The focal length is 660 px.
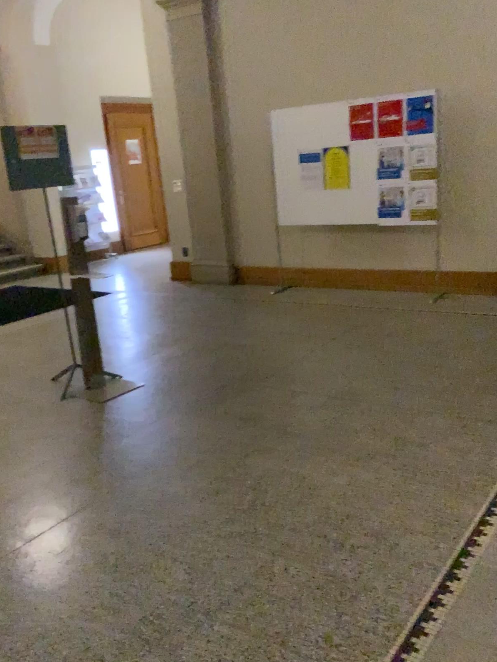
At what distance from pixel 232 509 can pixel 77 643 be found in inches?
37.1

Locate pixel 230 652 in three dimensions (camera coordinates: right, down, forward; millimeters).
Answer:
(-59, 1018, 2097)

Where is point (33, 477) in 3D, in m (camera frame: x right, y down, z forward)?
(-1.11, 0.76, 3.45)

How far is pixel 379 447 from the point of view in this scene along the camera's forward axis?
345 centimetres

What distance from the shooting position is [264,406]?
4.14 metres

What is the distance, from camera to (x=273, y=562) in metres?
2.55

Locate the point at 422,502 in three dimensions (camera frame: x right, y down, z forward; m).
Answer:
(0.76, 0.75, 2.86)

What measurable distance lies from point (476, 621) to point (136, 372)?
3341 millimetres

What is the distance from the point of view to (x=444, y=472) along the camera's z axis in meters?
3.11

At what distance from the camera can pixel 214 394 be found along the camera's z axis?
4433 mm

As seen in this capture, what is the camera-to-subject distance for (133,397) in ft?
14.8

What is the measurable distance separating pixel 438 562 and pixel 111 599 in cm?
121

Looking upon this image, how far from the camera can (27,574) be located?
8.57 feet

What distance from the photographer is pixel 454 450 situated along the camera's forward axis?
3.31 m

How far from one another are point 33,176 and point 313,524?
304 centimetres

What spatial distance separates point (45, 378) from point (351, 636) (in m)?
3.51

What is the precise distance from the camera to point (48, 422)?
4196mm

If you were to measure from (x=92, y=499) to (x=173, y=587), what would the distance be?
86 centimetres
